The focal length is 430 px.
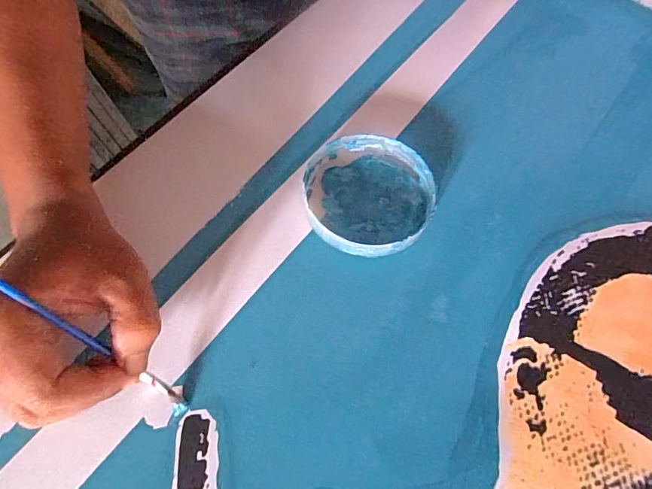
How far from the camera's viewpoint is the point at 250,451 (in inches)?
9.07

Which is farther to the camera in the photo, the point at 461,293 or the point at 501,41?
the point at 501,41

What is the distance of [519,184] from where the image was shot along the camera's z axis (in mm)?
317

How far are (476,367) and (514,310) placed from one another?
0.05 m

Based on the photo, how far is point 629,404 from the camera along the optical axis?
243 mm

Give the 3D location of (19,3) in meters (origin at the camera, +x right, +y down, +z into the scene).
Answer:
(-0.187, -0.147, 0.262)

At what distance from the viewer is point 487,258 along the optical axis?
0.945 feet

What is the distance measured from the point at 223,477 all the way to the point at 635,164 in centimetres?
35.8

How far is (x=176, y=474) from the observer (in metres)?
0.22

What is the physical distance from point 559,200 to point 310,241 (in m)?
0.18

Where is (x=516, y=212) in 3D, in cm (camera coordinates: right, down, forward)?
(13.5, -2.3, 30.4)

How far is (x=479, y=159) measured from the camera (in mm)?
322

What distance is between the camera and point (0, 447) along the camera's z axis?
226 mm

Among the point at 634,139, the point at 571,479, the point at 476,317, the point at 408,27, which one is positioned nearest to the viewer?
the point at 571,479

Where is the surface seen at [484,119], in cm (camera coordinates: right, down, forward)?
(12.6, -10.0, 34.3)

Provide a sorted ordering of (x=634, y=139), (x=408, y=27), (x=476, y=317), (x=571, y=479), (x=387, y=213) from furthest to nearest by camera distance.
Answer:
(x=408, y=27) → (x=634, y=139) → (x=387, y=213) → (x=476, y=317) → (x=571, y=479)

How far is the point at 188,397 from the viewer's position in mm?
241

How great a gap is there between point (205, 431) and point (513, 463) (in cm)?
16.6

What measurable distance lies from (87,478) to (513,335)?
249 millimetres

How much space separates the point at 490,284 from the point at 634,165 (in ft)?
0.53

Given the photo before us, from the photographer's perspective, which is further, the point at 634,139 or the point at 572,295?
the point at 634,139

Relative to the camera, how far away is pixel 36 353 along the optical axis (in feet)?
0.60
